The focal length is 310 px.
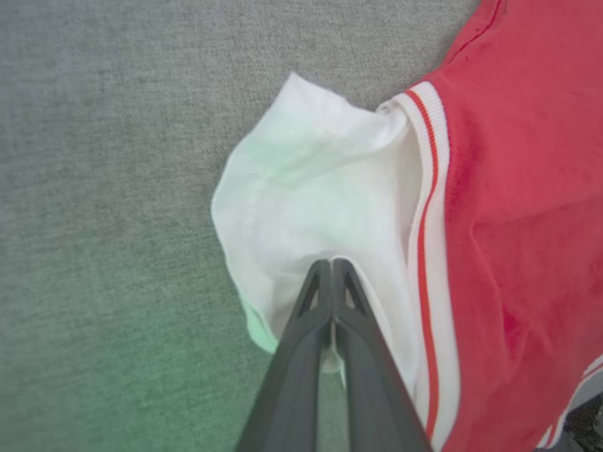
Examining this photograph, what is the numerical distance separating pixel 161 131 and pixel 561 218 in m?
0.18

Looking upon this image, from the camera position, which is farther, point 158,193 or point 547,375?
point 547,375

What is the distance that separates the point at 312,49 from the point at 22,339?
133 millimetres

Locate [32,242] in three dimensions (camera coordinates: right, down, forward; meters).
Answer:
(-0.078, 0.005, 0.095)

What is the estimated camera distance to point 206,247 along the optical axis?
102 millimetres

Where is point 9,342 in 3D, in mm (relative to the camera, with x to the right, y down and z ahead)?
(-83, 33, 93)

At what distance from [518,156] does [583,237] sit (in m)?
0.07

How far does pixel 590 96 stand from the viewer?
151 mm

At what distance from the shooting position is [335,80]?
0.375 ft

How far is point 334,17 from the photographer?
0.12 meters

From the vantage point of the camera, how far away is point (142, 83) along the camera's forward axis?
105mm

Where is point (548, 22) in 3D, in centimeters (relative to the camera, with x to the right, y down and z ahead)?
(13.3, -11.1, 14.4)

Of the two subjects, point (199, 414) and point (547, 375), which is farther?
point (547, 375)

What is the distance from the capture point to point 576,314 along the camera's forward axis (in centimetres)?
13.8

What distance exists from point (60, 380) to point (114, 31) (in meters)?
0.11

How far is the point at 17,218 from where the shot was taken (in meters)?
0.10

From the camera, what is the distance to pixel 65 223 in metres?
0.10

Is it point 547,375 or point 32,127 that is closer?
point 32,127

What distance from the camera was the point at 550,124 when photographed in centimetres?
14.2

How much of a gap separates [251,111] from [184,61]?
0.03 meters
